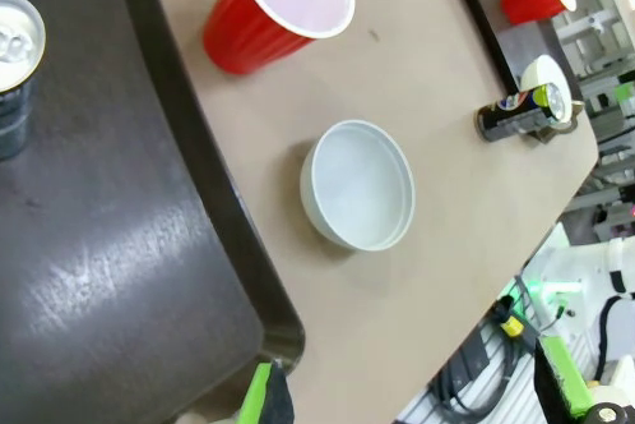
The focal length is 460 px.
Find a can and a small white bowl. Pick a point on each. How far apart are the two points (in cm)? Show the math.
Can: at (533, 109), depth ≈ 54.4 cm
Small white bowl: at (357, 192), depth ≈ 42.7 cm
Difference in the image plane ≈ 23.4 cm
Depth difference = 54.4 − 42.7 = 11.7 cm
Distance = √(difference in the image plane² + depth difference²) = √(23.4² + 11.7²) = 26.2 cm
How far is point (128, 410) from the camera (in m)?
0.265
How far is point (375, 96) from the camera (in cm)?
50.7
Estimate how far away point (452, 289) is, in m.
0.517
